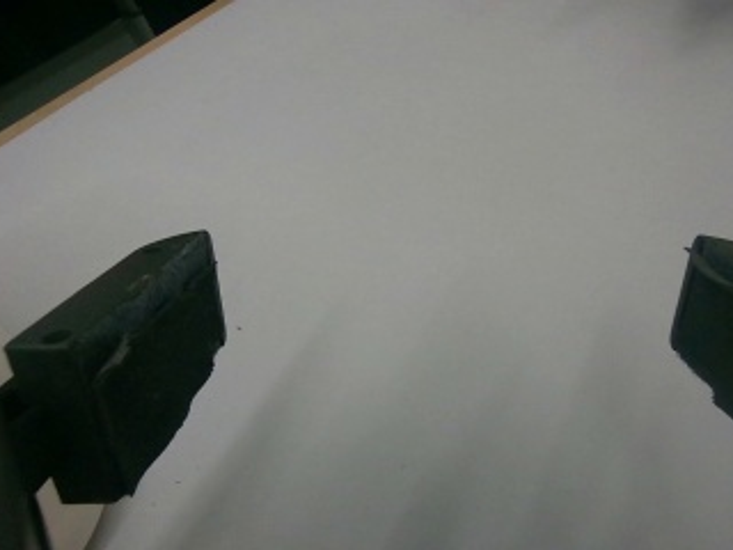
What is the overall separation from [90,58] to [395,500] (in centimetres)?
192.3

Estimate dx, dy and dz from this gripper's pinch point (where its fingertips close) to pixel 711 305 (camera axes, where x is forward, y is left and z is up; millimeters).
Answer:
(-31, -41, -10)

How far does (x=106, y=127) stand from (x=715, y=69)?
36.1cm

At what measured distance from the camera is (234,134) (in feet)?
0.963

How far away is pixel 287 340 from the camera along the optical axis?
174mm

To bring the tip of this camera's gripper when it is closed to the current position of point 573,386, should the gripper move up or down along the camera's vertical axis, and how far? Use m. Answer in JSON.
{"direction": "down", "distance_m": 0.035}

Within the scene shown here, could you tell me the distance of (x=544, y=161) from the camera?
0.202 m

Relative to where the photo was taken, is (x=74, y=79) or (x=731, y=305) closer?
(x=731, y=305)

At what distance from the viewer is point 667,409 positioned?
12.1 centimetres

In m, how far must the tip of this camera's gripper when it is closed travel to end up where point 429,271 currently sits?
0.072

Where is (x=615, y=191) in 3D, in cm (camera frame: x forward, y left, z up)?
(17.9, -9.4, 3.2)

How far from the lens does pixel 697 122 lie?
193 mm

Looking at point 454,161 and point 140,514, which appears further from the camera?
point 454,161

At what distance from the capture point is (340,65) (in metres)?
0.321

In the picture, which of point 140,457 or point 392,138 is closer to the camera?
point 140,457

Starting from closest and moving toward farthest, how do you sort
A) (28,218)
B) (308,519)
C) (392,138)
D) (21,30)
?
(308,519), (392,138), (28,218), (21,30)

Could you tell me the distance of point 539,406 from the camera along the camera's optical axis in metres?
0.132

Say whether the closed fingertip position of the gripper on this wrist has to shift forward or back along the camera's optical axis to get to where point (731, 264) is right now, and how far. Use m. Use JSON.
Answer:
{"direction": "back", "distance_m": 0.032}

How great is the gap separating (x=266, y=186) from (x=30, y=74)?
5.616 ft

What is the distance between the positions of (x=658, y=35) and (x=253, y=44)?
0.932 ft

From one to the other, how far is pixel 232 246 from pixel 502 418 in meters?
0.138

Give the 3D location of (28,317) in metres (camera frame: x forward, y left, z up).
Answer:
(0.223, 0.142, -0.018)

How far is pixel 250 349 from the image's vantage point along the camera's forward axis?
0.176m

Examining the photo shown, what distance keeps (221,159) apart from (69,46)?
67.56 inches

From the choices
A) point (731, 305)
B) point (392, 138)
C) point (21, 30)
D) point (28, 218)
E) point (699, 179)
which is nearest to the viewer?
point (731, 305)

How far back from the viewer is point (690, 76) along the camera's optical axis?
0.216m

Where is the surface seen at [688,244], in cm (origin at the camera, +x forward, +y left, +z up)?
(15.4, -10.6, 1.0)
